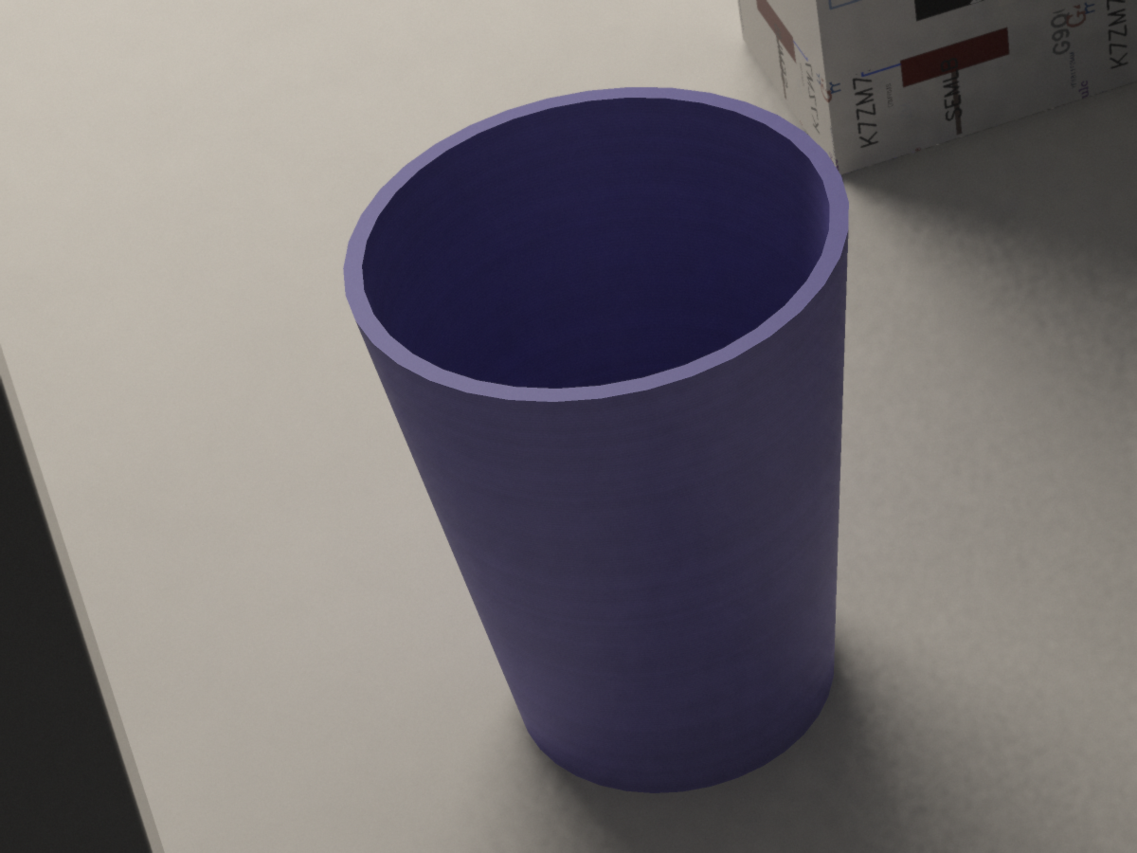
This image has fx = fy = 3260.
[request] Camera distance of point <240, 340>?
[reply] 665 mm
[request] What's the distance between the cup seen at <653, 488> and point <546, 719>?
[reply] 70 mm
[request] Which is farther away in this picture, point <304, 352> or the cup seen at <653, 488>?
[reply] point <304, 352>
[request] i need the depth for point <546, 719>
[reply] 550 mm
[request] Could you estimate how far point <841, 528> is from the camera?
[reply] 595 mm
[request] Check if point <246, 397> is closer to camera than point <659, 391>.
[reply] no
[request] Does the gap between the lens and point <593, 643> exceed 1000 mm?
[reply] no
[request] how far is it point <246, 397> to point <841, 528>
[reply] 129 mm
